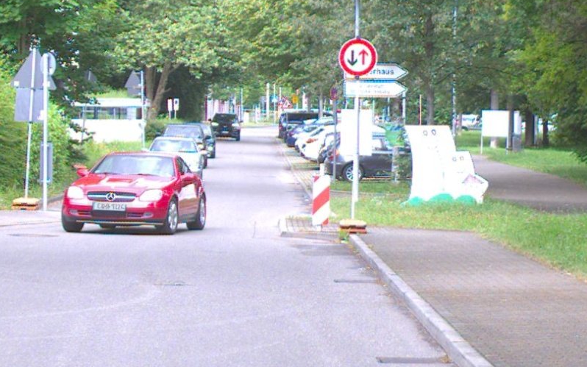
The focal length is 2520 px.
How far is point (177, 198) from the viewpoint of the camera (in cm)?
3917

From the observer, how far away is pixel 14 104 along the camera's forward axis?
47.9m

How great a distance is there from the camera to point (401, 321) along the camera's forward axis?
21.5m

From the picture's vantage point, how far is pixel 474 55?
55.5 meters

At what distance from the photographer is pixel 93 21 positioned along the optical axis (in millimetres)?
60801

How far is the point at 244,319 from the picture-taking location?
71.4 ft

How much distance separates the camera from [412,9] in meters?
56.0

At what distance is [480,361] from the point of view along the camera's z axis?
56.2ft

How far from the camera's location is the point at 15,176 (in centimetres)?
4821
